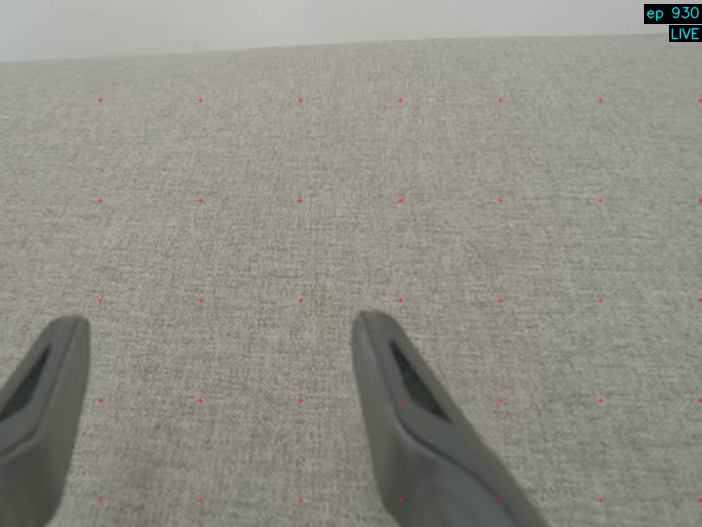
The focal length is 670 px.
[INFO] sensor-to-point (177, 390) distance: 14.0 centimeters
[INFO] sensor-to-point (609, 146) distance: 22.1 centimeters
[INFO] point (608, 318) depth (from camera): 16.0 centimeters
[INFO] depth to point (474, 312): 16.0 centimeters
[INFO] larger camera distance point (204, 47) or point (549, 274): point (204, 47)
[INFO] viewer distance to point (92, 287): 16.4 centimeters
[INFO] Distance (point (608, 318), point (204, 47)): 40.1 centimeters
